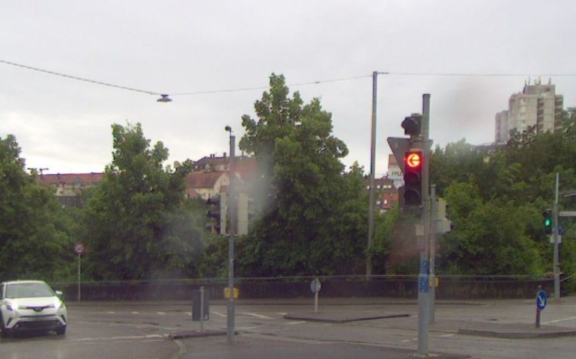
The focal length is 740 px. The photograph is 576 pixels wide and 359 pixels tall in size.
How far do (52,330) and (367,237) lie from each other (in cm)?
1641

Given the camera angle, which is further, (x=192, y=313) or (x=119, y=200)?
(x=119, y=200)

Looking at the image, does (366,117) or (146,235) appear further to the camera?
(146,235)

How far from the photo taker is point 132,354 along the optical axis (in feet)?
41.9

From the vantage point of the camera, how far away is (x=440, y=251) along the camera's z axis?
33.3 meters

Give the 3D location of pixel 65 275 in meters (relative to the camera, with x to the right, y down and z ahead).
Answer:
(-12.30, 5.07, 39.39)

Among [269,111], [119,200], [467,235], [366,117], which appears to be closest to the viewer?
[467,235]

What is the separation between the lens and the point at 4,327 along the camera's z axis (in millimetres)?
18930

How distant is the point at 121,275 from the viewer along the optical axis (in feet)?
134

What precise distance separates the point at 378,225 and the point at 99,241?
17.5 metres

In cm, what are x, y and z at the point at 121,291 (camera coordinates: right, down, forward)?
(-877, 563, 3779)

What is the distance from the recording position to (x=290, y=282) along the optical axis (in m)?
33.5

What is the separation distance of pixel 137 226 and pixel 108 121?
5.86 meters

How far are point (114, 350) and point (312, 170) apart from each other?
20853mm

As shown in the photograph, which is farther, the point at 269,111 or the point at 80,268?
the point at 80,268

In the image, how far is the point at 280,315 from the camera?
70.2 ft

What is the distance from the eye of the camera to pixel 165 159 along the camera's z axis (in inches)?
1588

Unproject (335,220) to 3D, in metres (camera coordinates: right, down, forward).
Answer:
(2.01, 1.79, 33.65)

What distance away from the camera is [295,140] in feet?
109

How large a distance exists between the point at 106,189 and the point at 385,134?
2962 cm

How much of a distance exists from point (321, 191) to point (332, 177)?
3.76 ft

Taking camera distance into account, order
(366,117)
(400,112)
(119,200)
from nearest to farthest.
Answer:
(400,112) → (366,117) → (119,200)

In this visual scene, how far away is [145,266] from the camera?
130ft
